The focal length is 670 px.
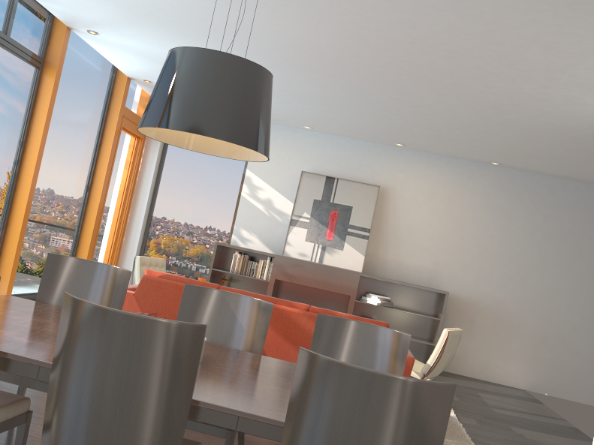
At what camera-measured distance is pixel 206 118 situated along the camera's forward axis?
2.53 m

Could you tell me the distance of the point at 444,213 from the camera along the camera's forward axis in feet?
33.1

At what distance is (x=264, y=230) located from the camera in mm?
10299

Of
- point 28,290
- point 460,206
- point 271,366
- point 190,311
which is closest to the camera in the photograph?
point 271,366

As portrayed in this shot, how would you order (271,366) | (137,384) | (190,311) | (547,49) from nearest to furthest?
(137,384) < (271,366) < (190,311) < (547,49)

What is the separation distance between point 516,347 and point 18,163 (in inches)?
285

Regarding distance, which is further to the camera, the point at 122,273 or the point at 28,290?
the point at 28,290

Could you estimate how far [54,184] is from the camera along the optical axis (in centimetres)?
807

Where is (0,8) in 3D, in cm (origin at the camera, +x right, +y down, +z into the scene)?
(-283, -205, 627)

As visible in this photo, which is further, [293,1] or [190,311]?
[293,1]

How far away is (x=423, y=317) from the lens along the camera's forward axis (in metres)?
9.86

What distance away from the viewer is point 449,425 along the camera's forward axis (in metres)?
5.95

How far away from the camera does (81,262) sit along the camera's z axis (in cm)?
358

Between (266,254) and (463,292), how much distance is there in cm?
300

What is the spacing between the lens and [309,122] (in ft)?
32.0

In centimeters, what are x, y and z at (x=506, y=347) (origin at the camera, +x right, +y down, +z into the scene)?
(306, 184, 987)

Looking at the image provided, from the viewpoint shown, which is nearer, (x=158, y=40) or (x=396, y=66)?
(x=396, y=66)

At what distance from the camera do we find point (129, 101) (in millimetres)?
9679

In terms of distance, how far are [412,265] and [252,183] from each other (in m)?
2.74

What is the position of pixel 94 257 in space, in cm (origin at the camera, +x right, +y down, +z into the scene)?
(-294, 50, 958)

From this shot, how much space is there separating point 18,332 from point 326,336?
59.1 inches

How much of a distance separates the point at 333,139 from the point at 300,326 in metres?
5.42

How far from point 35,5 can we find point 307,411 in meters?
6.30
